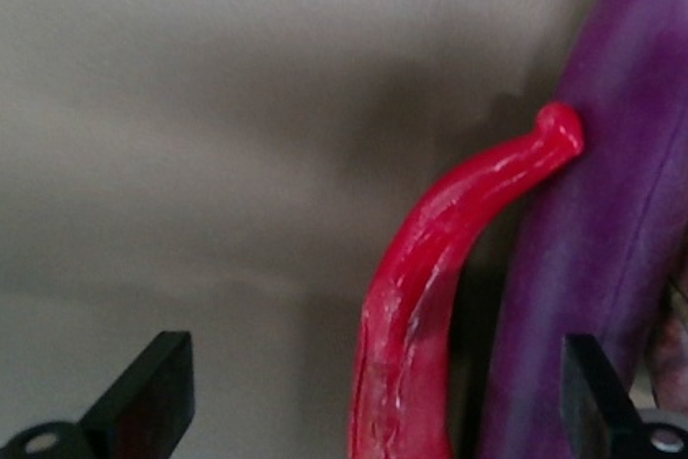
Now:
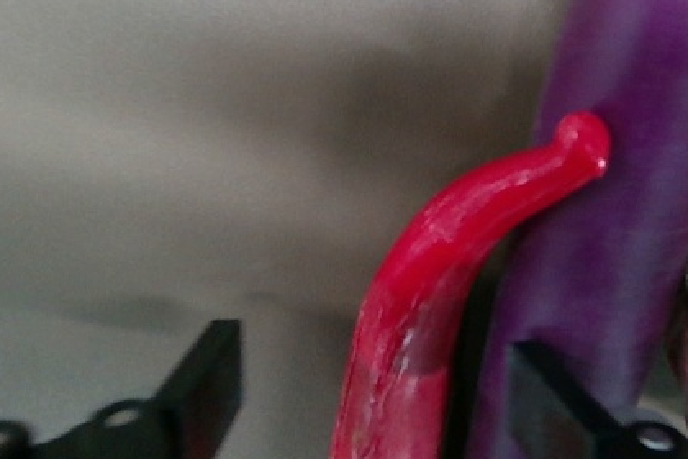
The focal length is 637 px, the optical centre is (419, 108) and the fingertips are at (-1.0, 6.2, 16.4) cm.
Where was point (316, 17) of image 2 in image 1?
[311, 35]
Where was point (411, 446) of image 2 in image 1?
[425, 422]
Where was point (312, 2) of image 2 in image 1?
[306, 23]
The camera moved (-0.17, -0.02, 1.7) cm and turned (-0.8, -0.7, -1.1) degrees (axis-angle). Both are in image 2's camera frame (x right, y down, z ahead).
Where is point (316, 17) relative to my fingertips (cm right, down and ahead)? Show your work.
In image 1: (311, 35)
Lens distortion: small
Corrected for the turn = (311, 35) rotated by (0.8, 0.7, 1.1) degrees = (320, 24)
Shift in y = 24 − 17 = 7 px, too small to triangulate
Estimated depth ≈ 15.0 cm
Right of the camera = (x − centre x) × depth ÷ focal length = (316 − 419) × 15.0 ÷ 637 = -2.4 cm
Down from the camera = (y − centre y) × depth ÷ focal length = (17 − 108) × 15.0 ÷ 637 = -2.1 cm
Offset = (right, down, depth) − fingertips = (-2.4, -2.1, 15.0) − (-1.0, 6.2, 16.4) = (-1.4, -8.3, -1.4) cm
Between the fingers? no
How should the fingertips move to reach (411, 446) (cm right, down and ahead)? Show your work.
In image 1: (425, 422)
Lens distortion: small
Corrected for the turn = (425, 422) rotated by (0.8, 0.7, 1.1) degrees = (427, 411)
Shift in y = 411 − 446 = -35 px
Pixels from centre = 411 − 108 = 303 px
Depth = (focal length × move down − pixels from centre × move ahead) ÷ shift = (637 × (-0.02) − 303 × 1.7) ÷ (-35) = (-12.74 − 515.1) ÷ (-35) = -527.84 ÷ (-35) = 15.1 cm
Right of the camera = (x − centre x) × depth ÷ focal length = (411 − 419) × 15.1 ÷ 637 = -0.2 cm
Down from the camera = (y − centre y) × depth ÷ focal length = (446 − 108) × 15.1 ÷ 637 = 8.0 cm
Offset = (right, down, depth) − fingertips = (-0.2, 8.0, 15.1) − (-1.0, 6.2, 16.4) = (0.8, 1.8, -1.3) cm
Between the fingers? maybe
